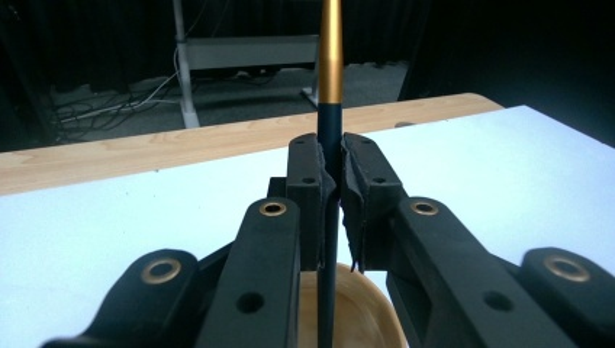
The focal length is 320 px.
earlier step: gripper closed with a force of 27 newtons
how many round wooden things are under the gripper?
just one
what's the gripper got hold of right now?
a dark stick with a gold section
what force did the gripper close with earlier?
it closed with a force of 27 newtons.
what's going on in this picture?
a black gripper is holding a dark stick with a gold section upright above a round wooden object on a white-topped table, with a metal frame and cables in the dark background.
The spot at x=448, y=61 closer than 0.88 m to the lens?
No.
